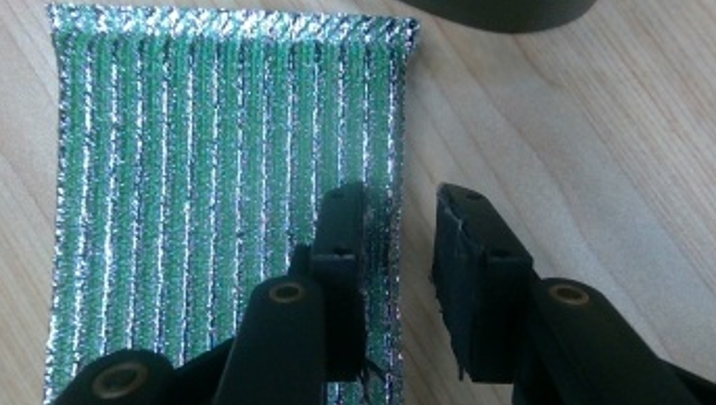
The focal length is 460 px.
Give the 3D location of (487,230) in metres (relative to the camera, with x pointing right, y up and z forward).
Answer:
(0.023, -0.005, 0.081)

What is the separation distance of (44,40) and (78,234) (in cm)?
5.8

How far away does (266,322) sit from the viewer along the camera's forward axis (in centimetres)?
6.6

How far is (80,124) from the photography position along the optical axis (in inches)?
4.22

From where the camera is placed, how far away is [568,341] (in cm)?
6.0

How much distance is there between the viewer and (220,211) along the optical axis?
10.7cm

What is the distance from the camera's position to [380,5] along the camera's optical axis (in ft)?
0.422

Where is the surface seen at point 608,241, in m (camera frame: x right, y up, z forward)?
(0.069, -0.011, 0.124)

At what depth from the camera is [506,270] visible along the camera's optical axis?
73 mm

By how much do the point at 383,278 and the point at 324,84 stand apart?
2.03 inches

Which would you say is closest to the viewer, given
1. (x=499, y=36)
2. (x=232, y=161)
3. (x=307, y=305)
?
(x=307, y=305)

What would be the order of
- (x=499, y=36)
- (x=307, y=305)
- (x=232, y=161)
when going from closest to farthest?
(x=307, y=305)
(x=232, y=161)
(x=499, y=36)

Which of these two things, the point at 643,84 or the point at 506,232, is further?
the point at 643,84

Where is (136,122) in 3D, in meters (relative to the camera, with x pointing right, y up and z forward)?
(-0.052, 0.019, 0.107)

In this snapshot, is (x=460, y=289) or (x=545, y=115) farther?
(x=545, y=115)

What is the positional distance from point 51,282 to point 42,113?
0.160ft

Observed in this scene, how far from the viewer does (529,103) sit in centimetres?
12.6

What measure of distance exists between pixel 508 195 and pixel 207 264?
81mm

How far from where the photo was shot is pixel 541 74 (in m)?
0.127

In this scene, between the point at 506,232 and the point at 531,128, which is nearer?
the point at 506,232

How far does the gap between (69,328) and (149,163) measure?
0.055m

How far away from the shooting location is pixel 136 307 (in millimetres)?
106

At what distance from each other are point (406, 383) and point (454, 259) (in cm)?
5.2
